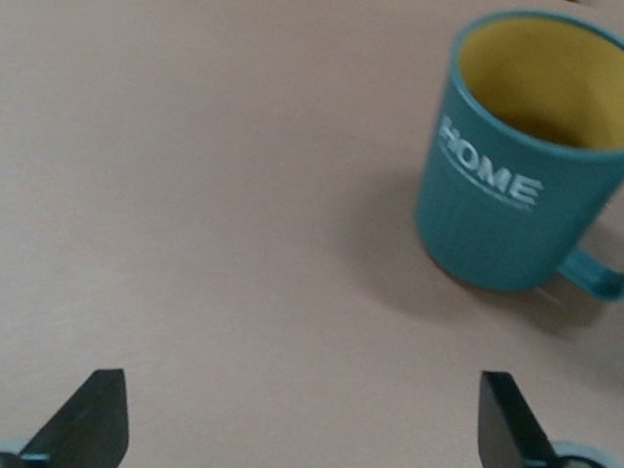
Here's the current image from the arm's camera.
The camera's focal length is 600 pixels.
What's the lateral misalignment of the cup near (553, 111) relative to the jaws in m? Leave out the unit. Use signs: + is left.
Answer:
-0.106
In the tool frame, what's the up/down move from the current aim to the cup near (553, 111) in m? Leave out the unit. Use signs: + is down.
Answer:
-0.083
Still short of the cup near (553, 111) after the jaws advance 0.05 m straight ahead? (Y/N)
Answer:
Y
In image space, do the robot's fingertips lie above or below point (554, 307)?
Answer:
below
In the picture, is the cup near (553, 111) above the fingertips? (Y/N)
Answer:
Y
